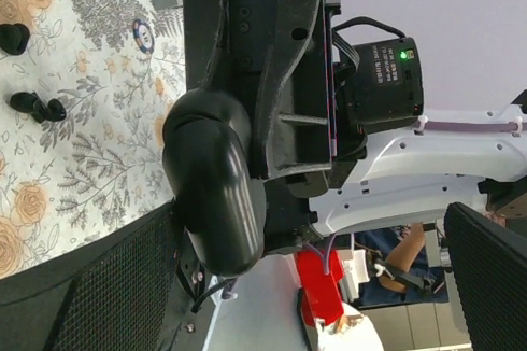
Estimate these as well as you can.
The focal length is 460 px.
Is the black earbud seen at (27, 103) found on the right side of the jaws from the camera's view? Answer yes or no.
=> no
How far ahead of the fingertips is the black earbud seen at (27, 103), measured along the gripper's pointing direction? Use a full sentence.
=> The along-axis distance from the fingertips to the black earbud seen at (27, 103) works out to 148 millimetres.
